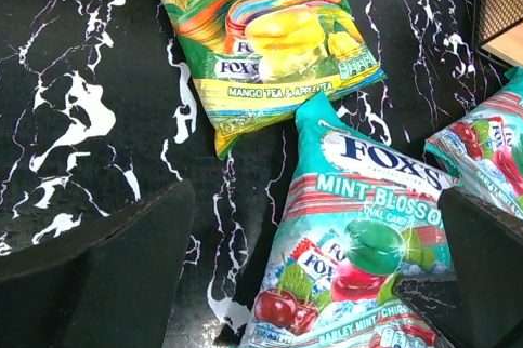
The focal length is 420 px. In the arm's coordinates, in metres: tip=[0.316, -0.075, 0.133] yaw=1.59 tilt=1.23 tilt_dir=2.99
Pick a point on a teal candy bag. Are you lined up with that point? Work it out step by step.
Teal candy bag: at (510, 156)
Where the gripper would land if lowered straight down: (230, 227)
Offset right in the picture ~ 0.215 m
Offset up in the picture ~ 0.068 m
Picture right, in the arm's axes = (cos(yaw), sin(yaw)) = (cos(1.59), sin(1.59)) = (-0.019, 1.000)
Picture up, in the arm's axes = (-sin(yaw), cos(yaw)) = (-1.000, -0.019)
Move = offset right * picture right + offset up * picture up = 0.215 * (-0.019, 1.000) + 0.068 * (-1.000, -0.019) = (-0.072, 0.214) m
Target = tip + move = (0.316, -0.075) + (-0.072, 0.214) = (0.244, 0.139) m
Length of the move = sqrt((-0.072)**2 + 0.214**2) = 0.226 m
Lined up (within 0.02 m)? 0.226 >= 0.02, so no
